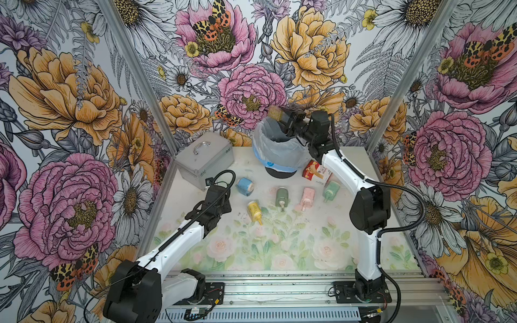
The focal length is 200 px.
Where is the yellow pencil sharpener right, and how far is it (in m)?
(255, 212), 0.882 m
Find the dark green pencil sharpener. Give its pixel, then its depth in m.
(282, 200), 0.928 m
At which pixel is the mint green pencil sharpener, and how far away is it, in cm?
(330, 192), 96.1 cm
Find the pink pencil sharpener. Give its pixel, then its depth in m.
(306, 201), 0.938 m
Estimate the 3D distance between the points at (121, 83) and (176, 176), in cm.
49.2
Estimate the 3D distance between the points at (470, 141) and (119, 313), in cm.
106.7
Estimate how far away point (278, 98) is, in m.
1.03
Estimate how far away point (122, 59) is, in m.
0.82
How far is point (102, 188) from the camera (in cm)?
71.4
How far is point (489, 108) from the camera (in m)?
0.61
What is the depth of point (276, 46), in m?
0.85
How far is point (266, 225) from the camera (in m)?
0.93
